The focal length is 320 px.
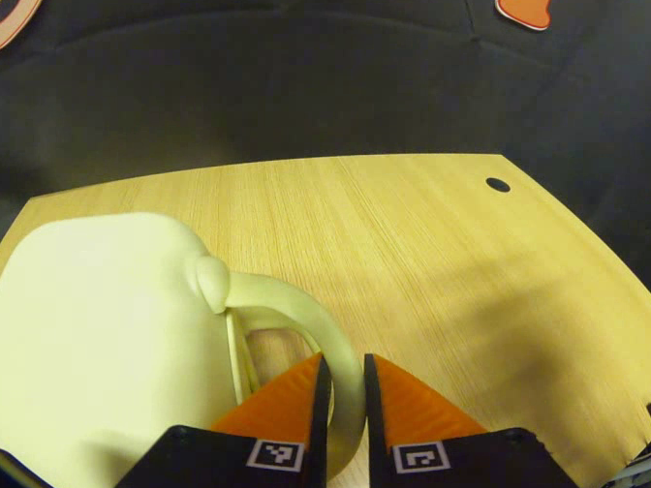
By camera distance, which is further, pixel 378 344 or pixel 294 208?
pixel 294 208

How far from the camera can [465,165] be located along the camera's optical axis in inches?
24.88

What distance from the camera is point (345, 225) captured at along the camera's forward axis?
474mm

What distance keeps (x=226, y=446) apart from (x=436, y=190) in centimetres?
56.5

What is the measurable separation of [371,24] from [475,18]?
203 millimetres

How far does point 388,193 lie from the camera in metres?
0.53

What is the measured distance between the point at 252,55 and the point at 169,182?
0.30 m

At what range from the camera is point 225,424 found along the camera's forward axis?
0.09 metres

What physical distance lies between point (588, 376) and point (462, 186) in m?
0.46

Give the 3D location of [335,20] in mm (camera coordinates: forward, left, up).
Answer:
(351, -7, 378)

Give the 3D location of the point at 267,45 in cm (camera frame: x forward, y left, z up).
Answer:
(36.1, 9.2, 32.8)

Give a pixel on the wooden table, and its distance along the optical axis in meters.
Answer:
[466, 286], 0.394 meters

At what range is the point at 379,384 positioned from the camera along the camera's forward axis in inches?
4.97

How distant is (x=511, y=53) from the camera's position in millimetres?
434

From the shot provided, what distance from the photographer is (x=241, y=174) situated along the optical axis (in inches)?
21.36

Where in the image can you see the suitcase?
(104, 345)

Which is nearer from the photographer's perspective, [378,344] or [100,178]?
[378,344]

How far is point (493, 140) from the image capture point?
658 mm
